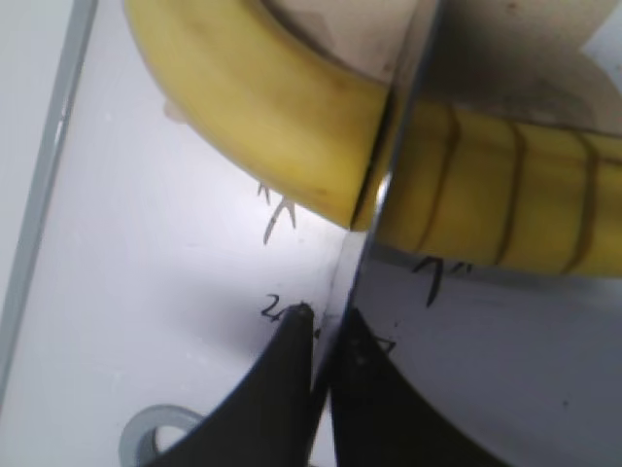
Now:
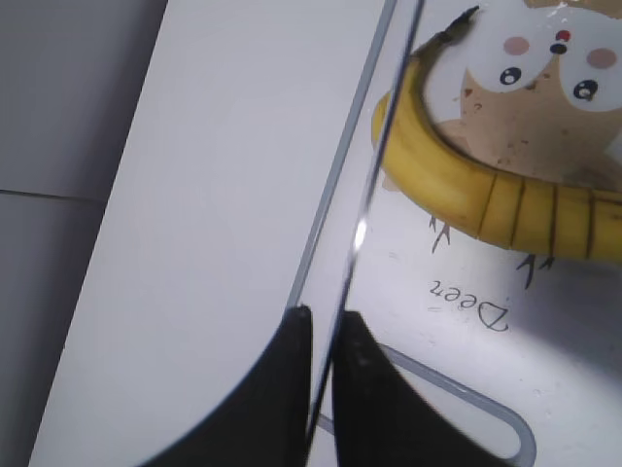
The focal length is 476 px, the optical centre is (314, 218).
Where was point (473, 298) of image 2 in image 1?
hidden
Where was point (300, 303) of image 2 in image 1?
[22, 336]
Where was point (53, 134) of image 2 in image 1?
out of view
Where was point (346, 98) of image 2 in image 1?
out of view
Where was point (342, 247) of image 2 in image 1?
[93, 232]
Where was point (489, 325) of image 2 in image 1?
hidden
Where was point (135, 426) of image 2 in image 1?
out of view
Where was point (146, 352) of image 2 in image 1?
out of view
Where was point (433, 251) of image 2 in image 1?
[267, 241]
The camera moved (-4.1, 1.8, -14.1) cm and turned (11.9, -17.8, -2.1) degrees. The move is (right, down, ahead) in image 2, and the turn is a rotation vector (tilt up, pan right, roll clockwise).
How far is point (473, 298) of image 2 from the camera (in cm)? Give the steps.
Match in image 1: hidden, so can't triangulate
Estimated depth ≈ 27.0 cm
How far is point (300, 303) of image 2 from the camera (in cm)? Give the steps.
Match in image 1: (22, 336)
Lens distortion: small
Corrected for the turn = (22, 336) rotated by (-11.9, 17.8, 2.1) degrees = (180, 417)
Disparity in x = 180 − 300 = -120 px
Pixels from centre = 180 − 314 = -134 px
Depth = (focal length × move right − pixels from centre × move ahead) ÷ disparity = (476 × (-4.1) − (-134) × (-14.1)) ÷ (-120) = (-1951.6 − 1889.4) ÷ (-120) = -3841 ÷ (-120) = 32.0 cm
